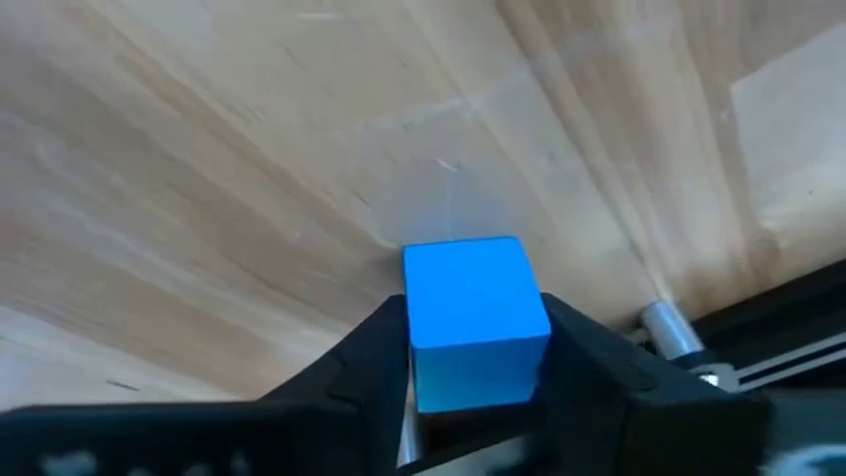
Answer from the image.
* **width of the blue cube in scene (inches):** 1.2
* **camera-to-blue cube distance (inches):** 3.6
